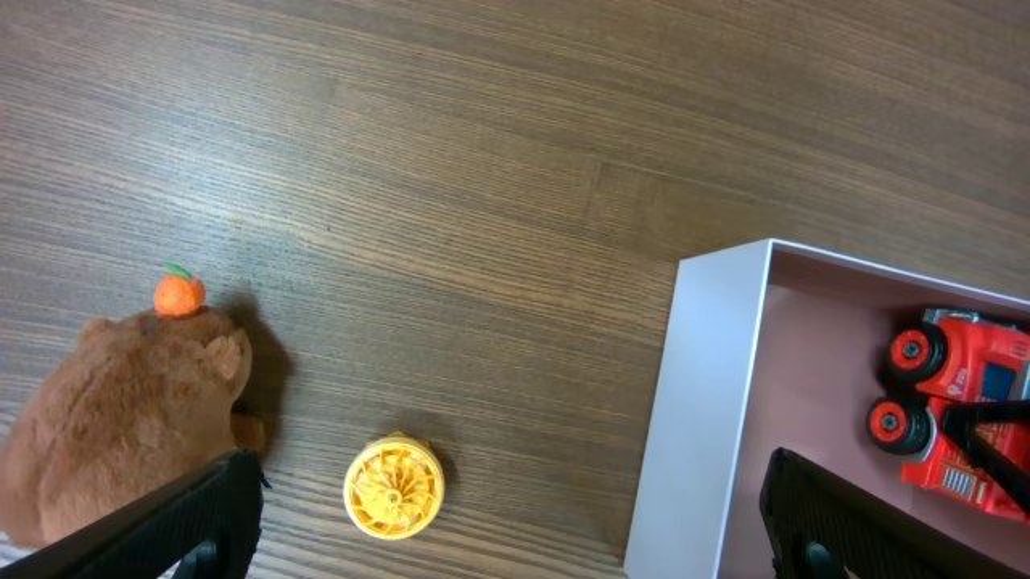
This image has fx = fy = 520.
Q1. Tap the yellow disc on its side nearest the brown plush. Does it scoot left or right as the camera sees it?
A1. right

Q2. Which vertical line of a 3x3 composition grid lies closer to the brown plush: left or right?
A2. left

